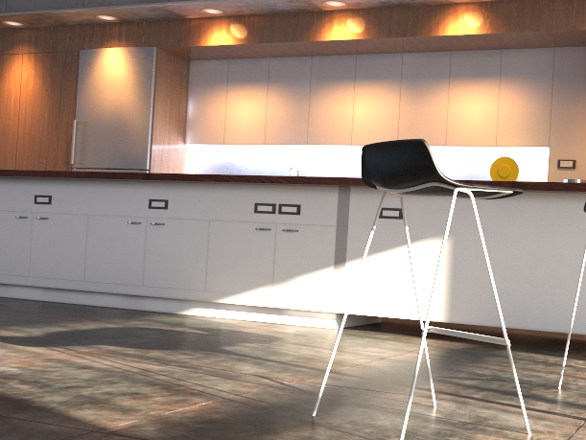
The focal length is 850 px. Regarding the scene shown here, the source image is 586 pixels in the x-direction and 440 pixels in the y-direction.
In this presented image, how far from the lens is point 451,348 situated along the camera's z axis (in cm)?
461

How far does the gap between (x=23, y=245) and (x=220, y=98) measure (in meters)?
3.11

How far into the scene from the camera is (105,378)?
312cm

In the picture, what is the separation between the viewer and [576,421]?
2636 mm

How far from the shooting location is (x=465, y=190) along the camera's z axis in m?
2.36

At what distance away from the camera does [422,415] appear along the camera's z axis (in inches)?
104

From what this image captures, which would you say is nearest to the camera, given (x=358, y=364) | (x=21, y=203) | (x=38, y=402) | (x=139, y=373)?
(x=38, y=402)

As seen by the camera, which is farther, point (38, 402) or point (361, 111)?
point (361, 111)

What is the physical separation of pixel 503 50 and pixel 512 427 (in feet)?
18.8

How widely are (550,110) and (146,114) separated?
398cm

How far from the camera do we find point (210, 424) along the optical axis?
2.40 m

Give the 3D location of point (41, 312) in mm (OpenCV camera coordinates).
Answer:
(-1579, 592, 5579)

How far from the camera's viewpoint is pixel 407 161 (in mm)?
2375

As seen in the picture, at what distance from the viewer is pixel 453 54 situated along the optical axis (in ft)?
25.9

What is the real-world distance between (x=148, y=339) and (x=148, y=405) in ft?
5.77

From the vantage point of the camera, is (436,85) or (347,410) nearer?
(347,410)

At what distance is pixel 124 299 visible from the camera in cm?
624

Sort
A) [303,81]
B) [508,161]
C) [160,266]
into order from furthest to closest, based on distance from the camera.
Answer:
[303,81] → [508,161] → [160,266]

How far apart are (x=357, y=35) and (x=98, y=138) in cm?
297

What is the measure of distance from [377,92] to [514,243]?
3.66 metres

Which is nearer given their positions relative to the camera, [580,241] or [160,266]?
[580,241]

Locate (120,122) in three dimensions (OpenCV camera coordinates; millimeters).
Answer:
(-1734, -988, 8880)

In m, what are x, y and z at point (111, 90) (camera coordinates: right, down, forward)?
(-1.83, -1.32, 8.95)
